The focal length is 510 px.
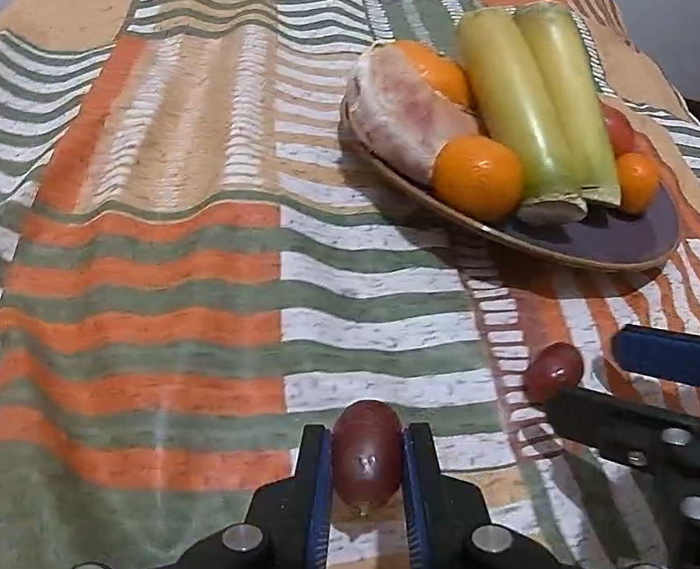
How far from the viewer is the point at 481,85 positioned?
0.729 feet

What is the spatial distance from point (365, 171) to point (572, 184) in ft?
0.314

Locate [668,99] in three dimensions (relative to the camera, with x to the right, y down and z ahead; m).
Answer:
(0.314, -0.190, 0.416)

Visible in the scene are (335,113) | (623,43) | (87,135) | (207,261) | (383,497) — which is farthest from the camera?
(623,43)

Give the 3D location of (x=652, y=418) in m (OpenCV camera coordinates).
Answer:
(0.083, 0.036, 0.120)

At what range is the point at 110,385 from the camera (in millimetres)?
154

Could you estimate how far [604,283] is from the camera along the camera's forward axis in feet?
0.705

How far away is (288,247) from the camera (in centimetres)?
19.5

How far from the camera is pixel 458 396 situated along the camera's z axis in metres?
0.173

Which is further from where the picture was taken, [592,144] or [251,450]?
[592,144]

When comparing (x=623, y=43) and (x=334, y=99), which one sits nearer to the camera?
(x=334, y=99)

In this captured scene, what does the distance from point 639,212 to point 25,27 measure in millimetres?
421

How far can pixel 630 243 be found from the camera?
0.228m

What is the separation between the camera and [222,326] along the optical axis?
0.565 feet

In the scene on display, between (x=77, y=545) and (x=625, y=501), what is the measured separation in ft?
0.564

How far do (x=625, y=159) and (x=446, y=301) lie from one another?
13.9 centimetres

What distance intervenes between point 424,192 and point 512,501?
0.127 metres

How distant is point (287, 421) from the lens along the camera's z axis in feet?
0.514

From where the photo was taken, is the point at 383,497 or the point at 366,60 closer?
the point at 383,497

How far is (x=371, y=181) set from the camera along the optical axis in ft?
0.776

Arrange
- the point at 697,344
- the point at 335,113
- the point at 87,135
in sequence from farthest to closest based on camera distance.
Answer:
the point at 335,113 → the point at 87,135 → the point at 697,344

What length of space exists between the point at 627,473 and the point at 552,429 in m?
0.041

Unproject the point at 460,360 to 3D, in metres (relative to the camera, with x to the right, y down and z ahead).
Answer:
(0.040, 0.027, 0.182)
